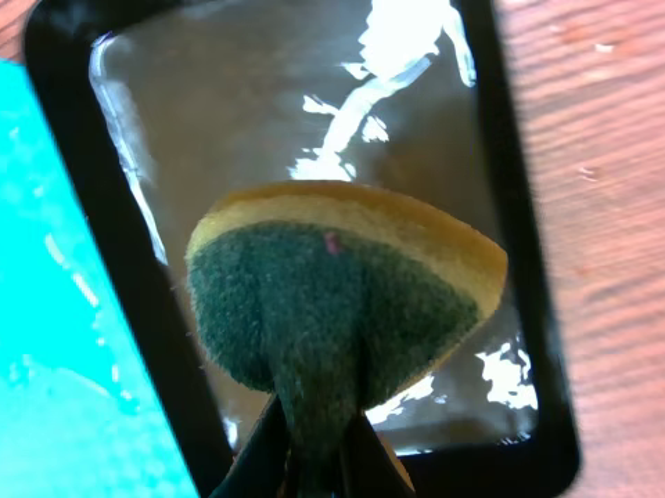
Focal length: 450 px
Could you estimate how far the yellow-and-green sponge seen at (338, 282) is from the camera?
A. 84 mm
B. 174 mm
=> A. 84 mm
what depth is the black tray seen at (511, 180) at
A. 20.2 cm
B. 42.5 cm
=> A. 20.2 cm
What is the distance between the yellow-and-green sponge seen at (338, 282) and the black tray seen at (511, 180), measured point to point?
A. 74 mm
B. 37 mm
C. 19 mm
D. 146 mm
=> D. 146 mm
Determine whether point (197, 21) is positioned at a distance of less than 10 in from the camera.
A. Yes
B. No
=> A. Yes
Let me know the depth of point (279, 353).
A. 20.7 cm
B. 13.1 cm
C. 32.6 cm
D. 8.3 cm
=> D. 8.3 cm
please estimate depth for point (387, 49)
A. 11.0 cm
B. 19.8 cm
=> B. 19.8 cm
